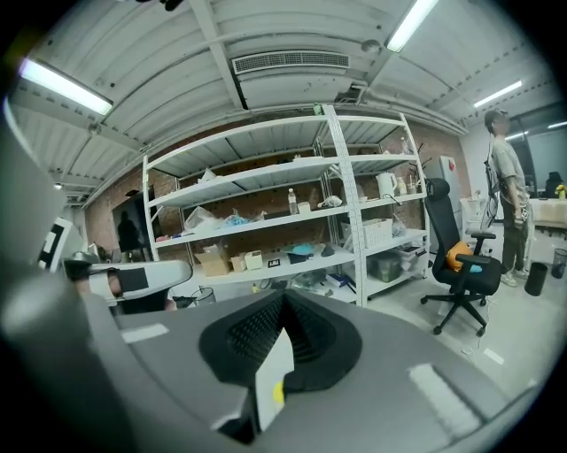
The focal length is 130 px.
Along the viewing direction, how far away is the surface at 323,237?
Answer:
1647 millimeters.
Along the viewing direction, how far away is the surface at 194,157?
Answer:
1171 millimeters.
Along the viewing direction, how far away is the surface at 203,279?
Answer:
1085 millimeters.
